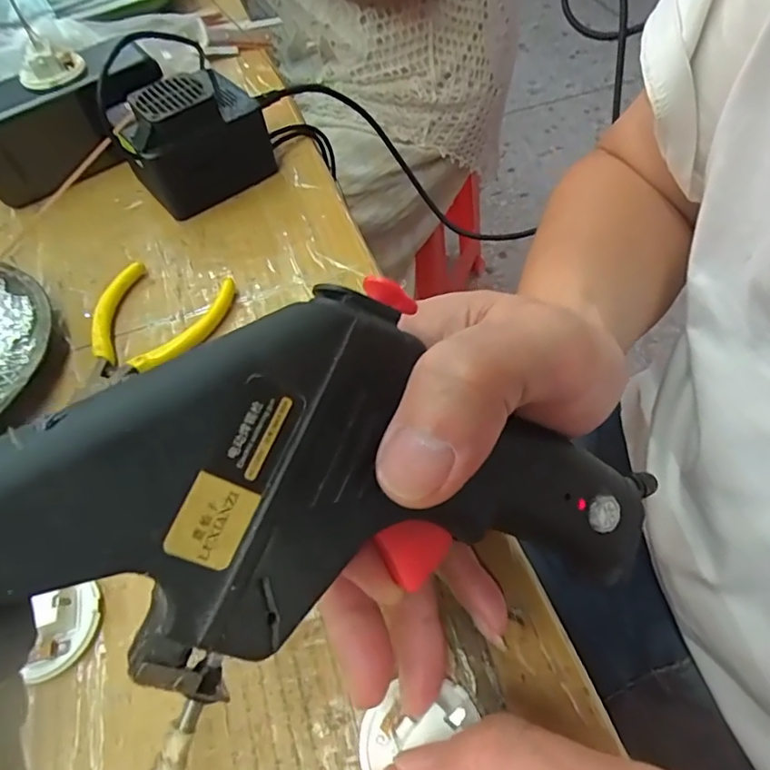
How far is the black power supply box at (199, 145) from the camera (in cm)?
32.6
